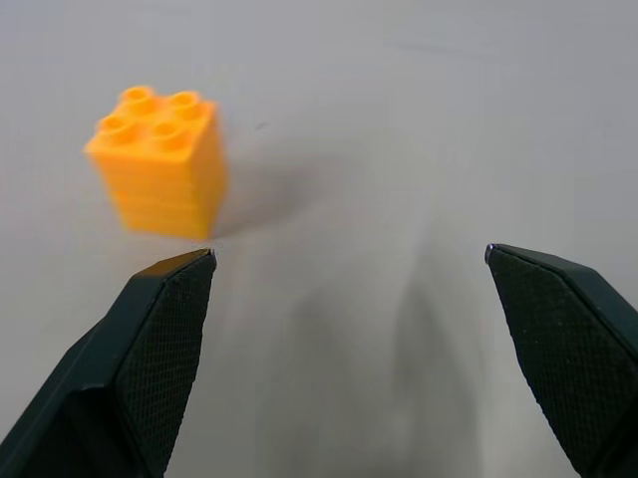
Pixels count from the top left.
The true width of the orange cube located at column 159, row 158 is 1.8 inches.
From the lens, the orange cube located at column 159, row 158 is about 4.6 inches away.
